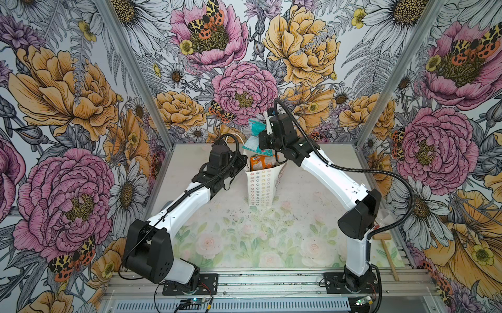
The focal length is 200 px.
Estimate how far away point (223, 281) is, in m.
0.774
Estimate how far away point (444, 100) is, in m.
0.714
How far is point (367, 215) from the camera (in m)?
0.490
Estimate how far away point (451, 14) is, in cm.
68.2
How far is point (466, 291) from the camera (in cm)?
64.5
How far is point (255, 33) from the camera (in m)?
0.813
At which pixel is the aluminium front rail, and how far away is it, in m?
(226, 293), 0.748 m
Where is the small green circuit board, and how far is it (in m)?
(195, 303), 0.727 m
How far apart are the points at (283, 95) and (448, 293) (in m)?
1.022
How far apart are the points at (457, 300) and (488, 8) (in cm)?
92.3
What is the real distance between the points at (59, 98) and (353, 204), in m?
0.862
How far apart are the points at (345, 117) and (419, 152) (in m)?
0.414
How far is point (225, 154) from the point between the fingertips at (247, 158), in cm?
20.7
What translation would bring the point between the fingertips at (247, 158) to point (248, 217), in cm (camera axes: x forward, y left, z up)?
9.4, 0.0, -27.5
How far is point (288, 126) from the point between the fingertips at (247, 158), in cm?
29.4
